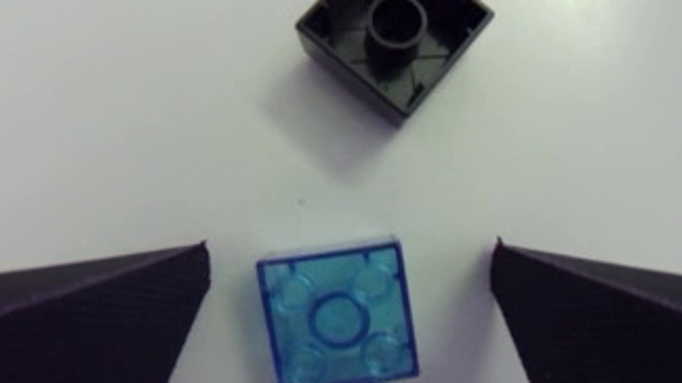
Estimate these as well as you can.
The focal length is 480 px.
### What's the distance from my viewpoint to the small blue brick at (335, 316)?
10.0cm from the camera.

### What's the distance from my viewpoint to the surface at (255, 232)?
11.9cm from the camera.

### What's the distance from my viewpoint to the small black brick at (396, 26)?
10.5cm from the camera.

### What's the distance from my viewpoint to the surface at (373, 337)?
9.9cm from the camera.

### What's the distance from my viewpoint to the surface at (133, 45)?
12.1cm from the camera.

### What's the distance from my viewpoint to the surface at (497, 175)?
11.7cm from the camera.

